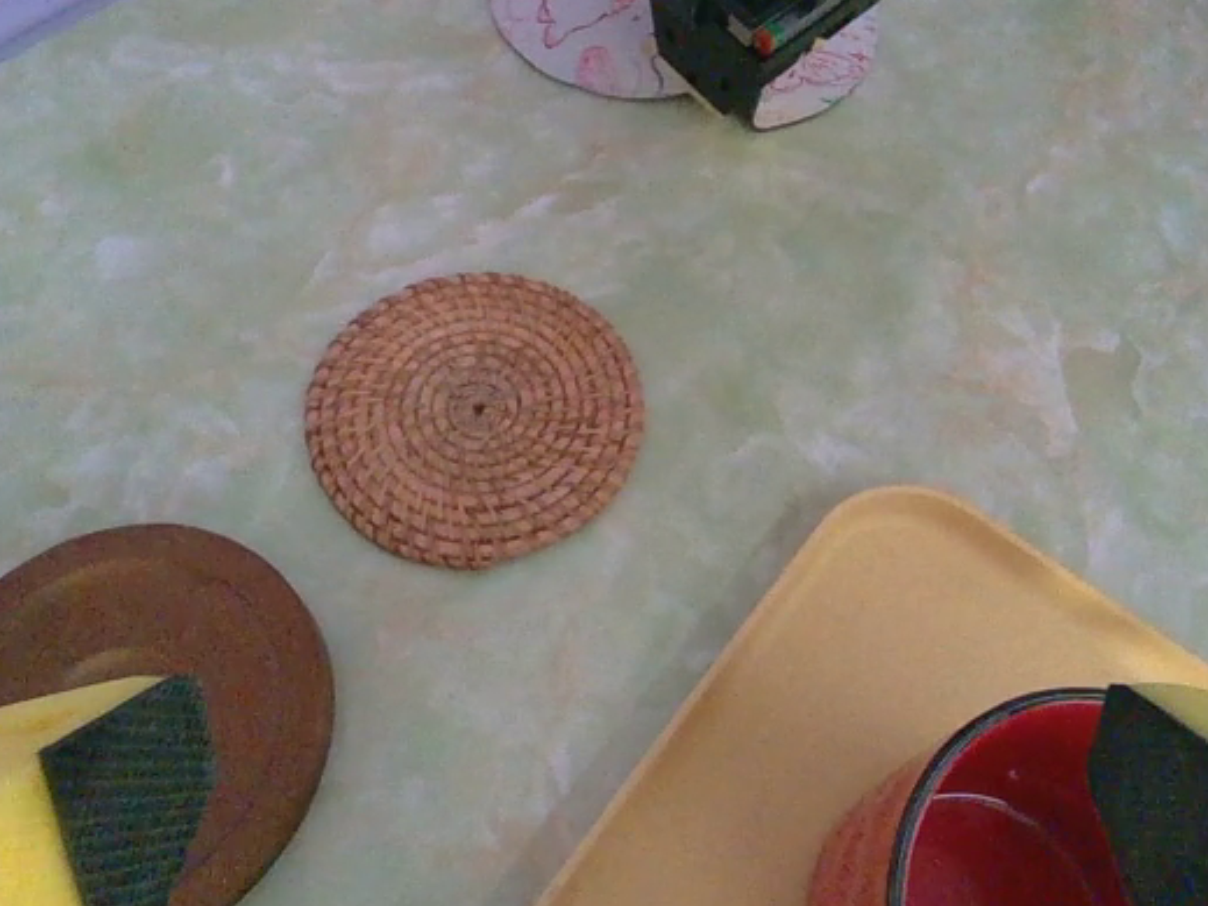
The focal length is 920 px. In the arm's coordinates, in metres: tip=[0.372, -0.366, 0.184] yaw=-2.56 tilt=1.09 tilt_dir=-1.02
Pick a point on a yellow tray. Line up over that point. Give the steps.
Yellow tray: at (890, 618)
Where the gripper would land: (609, 853)
Error right in the picture ≈ 0.080 m
Error up in the picture ≈ 0.063 m
Picture right, in the arm's axes = (cos(yaw), sin(yaw)) = (cos(-2.56), sin(-2.56)) = (-0.836, -0.549)
Picture up, in the arm's axes = (-sin(yaw), cos(yaw)) = (0.549, -0.836)
Move = error right · picture right + error up · picture up = 0.080 · (-0.836, -0.549) + 0.063 · (0.549, -0.836) = (-0.032, -0.097) m
Target = tip + move = (0.372, -0.366) + (-0.032, -0.097) = (0.340, -0.463) m
Distance to move = √((-0.032)² + (-0.097)²) = 0.102 m
Lined up to begin with (within 0.02 m)? 0.102 ≥ 0.02, so no
